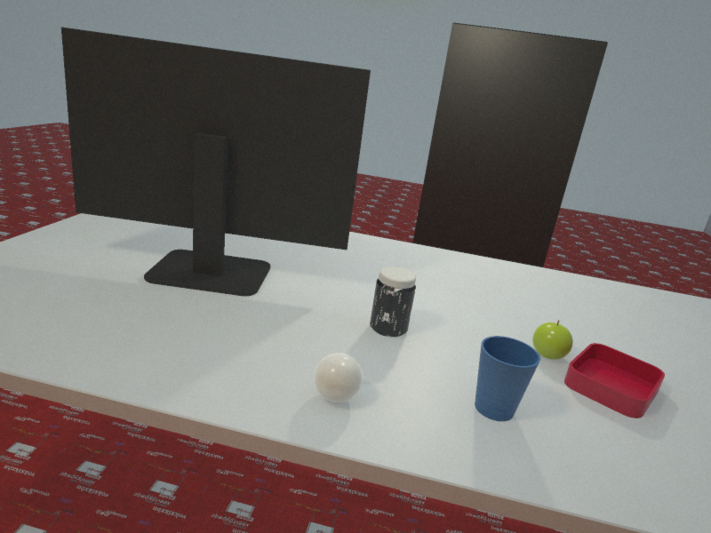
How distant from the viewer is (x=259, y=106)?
90.7 cm

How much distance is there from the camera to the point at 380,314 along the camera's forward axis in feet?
2.865

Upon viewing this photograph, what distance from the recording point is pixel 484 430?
685 mm

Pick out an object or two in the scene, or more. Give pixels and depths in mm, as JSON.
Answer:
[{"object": "tray", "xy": [615, 376], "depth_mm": 857}, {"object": "monitor", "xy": [213, 148], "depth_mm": 913}, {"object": "cup", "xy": [503, 377], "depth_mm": 672}, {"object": "ball", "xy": [338, 377], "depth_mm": 664}]

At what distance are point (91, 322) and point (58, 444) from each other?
2.686 feet

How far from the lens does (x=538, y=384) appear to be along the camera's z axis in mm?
809

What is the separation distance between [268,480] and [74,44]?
111.7 centimetres

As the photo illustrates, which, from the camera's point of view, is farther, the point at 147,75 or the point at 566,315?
the point at 566,315

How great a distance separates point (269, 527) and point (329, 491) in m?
0.191

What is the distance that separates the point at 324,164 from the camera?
940mm

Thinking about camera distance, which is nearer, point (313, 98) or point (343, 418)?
point (343, 418)

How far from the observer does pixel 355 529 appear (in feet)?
4.166

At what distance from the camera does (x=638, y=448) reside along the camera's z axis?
27.23 inches

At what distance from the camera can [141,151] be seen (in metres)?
0.948

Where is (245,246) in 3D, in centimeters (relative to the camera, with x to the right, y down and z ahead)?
(-26.1, -4.7, 120.2)

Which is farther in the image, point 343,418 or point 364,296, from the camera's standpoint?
point 364,296

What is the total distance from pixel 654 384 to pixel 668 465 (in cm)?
20.7

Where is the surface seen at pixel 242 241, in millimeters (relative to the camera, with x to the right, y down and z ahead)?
(-276, -62, 1232)
